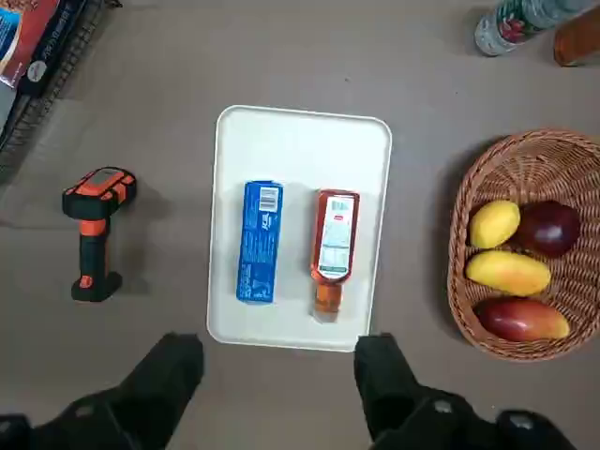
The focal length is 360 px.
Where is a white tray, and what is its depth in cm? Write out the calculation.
Location: (300, 140)
Endpoints: (287, 348), (305, 111)
Span in the image = √((305 - 287)² + (348 - 111)²) = 238 px
Physical span ≈ 38.4 cm
Distance from the camera = focal length × physical span / span in the image = 360 × 38.4 / 238 = 58.1 cm
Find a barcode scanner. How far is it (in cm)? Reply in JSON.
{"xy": [94, 230], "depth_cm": 50.2}
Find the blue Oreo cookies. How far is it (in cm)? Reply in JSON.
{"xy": [258, 243], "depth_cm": 52.1}
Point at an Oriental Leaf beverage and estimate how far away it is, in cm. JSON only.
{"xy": [332, 247], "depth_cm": 51.9}
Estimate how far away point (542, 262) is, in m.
0.579
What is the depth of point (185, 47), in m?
0.532
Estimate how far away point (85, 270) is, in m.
0.514
